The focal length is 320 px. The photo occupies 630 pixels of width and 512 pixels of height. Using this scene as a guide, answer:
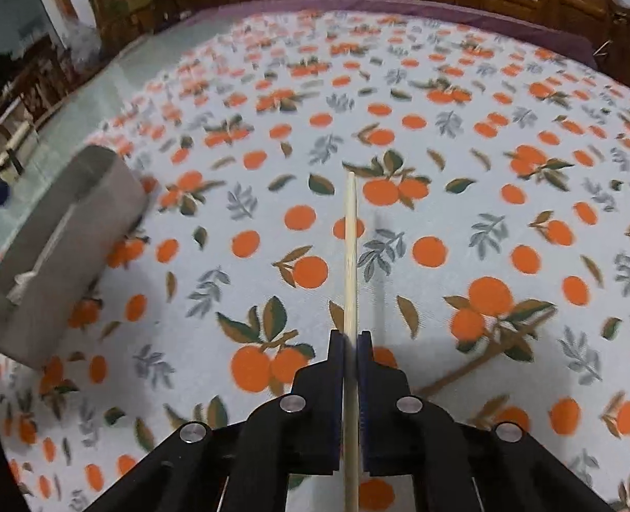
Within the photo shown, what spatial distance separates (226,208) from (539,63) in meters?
0.422

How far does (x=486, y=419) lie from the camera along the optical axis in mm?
125

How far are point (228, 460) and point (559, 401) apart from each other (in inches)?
6.28

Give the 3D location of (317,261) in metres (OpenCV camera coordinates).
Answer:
(0.002, 0.003, 0.193)

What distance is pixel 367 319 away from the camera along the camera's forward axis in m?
0.167

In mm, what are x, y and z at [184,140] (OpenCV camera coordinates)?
(-140, -121, 303)

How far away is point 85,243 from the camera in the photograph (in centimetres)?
21.2

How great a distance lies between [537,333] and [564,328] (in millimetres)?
19

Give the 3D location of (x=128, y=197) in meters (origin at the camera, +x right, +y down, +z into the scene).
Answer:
(-0.159, -0.049, 0.236)

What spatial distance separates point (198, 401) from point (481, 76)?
0.391 m

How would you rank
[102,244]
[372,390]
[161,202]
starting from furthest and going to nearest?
[161,202], [102,244], [372,390]

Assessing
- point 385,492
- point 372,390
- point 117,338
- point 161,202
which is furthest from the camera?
point 161,202

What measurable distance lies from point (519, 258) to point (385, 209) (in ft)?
0.301

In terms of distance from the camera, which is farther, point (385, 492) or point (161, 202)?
point (161, 202)

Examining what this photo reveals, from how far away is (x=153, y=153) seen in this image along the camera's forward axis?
1.007ft

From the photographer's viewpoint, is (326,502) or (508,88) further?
(508,88)

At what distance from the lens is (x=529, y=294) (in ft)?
0.499

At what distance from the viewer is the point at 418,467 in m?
0.061

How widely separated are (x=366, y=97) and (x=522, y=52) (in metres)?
0.266

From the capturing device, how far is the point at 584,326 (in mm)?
132

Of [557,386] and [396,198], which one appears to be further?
[396,198]

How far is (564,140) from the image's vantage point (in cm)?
20.7

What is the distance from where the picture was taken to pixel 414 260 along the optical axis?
18.0 cm
